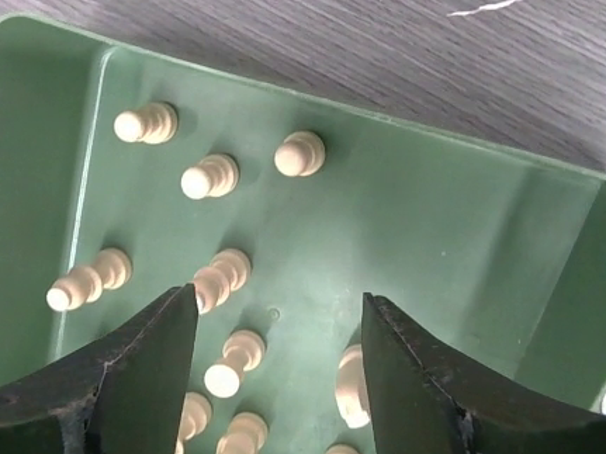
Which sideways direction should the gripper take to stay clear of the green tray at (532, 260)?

left

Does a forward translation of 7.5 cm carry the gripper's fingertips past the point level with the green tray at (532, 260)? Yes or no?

Yes.

